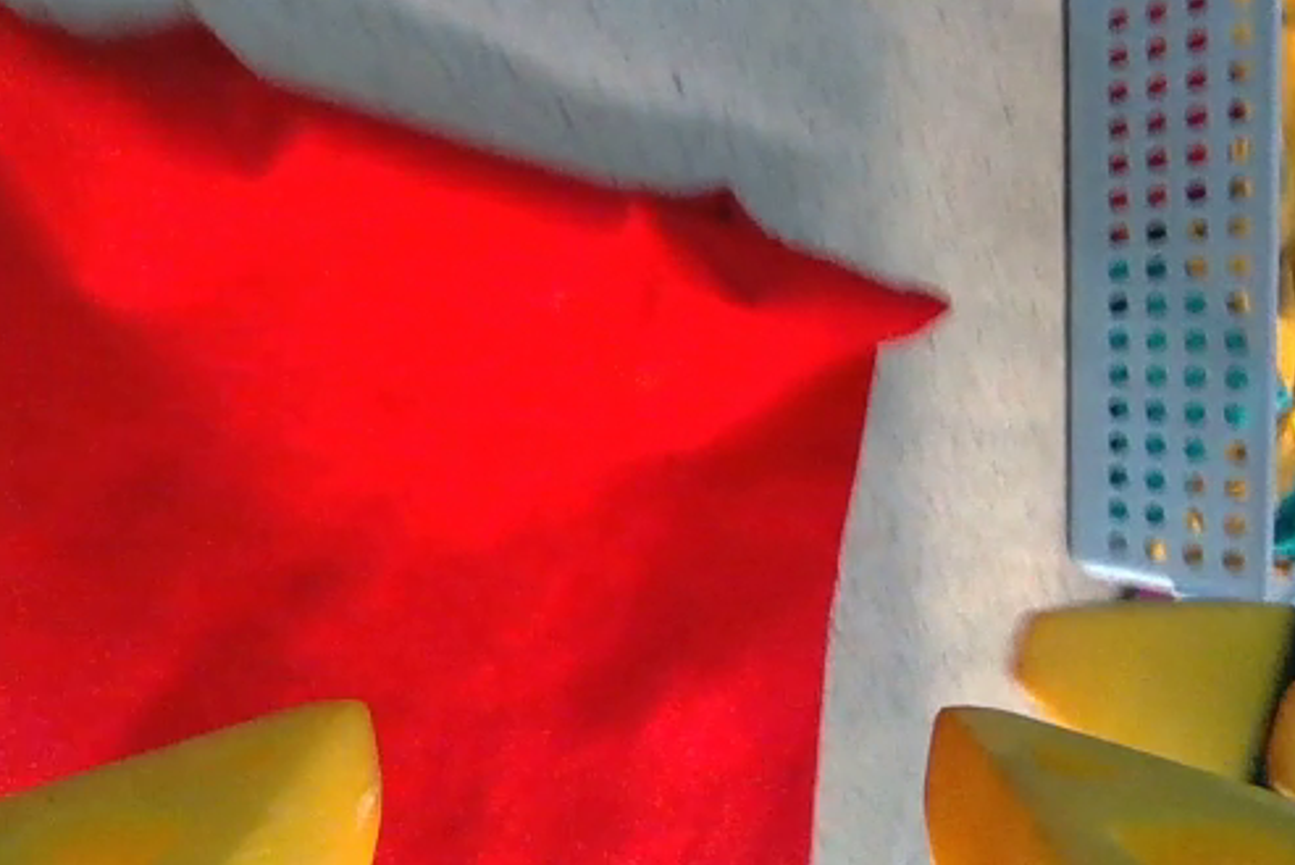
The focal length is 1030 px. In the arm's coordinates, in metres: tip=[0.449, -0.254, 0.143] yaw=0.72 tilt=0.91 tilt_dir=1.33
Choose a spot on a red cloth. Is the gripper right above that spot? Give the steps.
Red cloth: pixel (324, 492)
Going straight down, the gripper lands at: (205, 597)
Offset right in the image ≈ 0.020 m
Offset up in the image ≈ 0.015 m
Image right, in the arm's axes = (cos(yaw), sin(yaw)) = (cos(0.72), sin(0.72)) = (0.752, 0.659)
Image up, in the arm's axes = (-sin(yaw), cos(yaw)) = (-0.659, 0.752)
Move = offset right × image right + offset up × image up = 0.020 × (0.752, 0.659) + 0.015 × (-0.659, 0.752) = (0.005, 0.024) m
New position = tip + move = (0.449, -0.254) + (0.005, 0.024) = (0.454, -0.230) m
Length of the move = √(0.005² + 0.024²) = 0.025 m
Lined up (within 0.02 m)? 0.025 ≥ 0.02, so no
